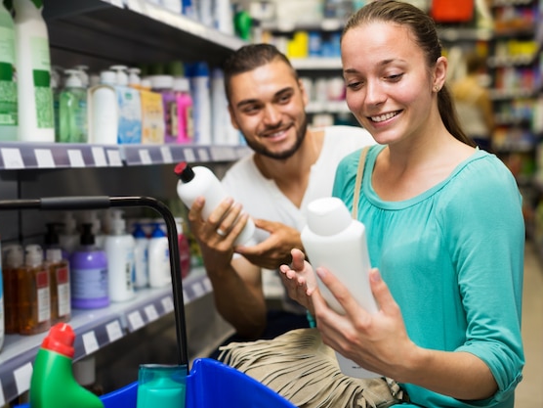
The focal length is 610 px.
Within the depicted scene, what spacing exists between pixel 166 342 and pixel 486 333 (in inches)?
80.5

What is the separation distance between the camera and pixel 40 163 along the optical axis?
4.91 ft

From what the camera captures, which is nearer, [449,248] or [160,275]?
[449,248]

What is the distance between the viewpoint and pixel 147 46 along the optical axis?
282 centimetres

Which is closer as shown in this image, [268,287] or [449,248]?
[449,248]

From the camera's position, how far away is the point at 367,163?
1475 millimetres

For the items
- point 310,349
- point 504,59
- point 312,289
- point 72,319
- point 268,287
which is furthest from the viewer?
point 504,59

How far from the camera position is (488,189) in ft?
3.72

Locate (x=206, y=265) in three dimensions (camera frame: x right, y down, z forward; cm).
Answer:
(-21, 20, 201)

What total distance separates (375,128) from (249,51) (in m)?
1.13

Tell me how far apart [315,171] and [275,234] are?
485 mm

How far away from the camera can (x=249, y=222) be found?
1.82 meters

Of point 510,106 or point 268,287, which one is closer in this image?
point 268,287

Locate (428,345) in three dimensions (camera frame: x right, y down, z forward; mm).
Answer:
(312, 282, 1207)

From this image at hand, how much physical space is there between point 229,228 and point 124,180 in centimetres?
111

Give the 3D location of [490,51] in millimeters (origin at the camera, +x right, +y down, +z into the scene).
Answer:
(3128, -2174, 8637)

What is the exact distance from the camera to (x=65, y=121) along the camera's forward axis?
187cm

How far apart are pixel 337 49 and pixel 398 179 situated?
4.43 metres

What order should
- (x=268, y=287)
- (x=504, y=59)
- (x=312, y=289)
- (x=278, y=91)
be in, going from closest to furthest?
1. (x=312, y=289)
2. (x=278, y=91)
3. (x=268, y=287)
4. (x=504, y=59)

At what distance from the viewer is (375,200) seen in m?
1.34

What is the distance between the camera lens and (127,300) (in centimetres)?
206

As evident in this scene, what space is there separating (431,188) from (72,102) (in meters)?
1.18

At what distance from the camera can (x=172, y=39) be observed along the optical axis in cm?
274
